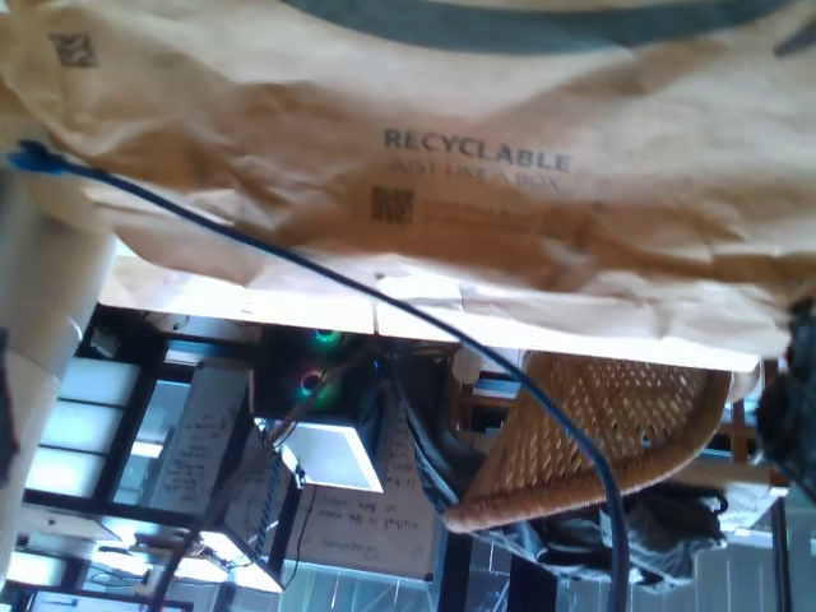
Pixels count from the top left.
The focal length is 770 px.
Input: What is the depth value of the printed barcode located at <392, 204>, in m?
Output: 0.428 m
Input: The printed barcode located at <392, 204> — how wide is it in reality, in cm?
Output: 2.3 cm
